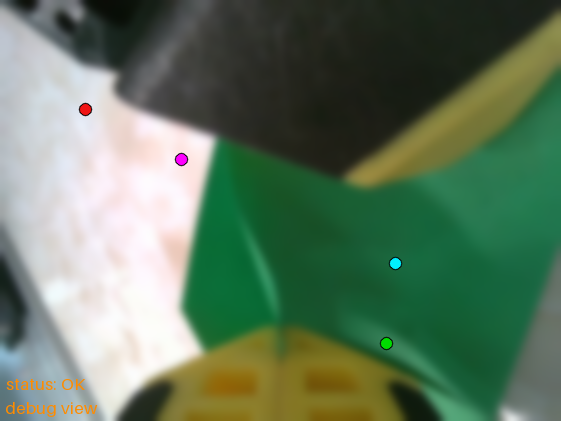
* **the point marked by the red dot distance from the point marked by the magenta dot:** 0.098 m
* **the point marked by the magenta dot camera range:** 0.155 m
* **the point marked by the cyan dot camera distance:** 0.100 m
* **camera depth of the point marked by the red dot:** 0.207 m
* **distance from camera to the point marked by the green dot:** 0.100 m
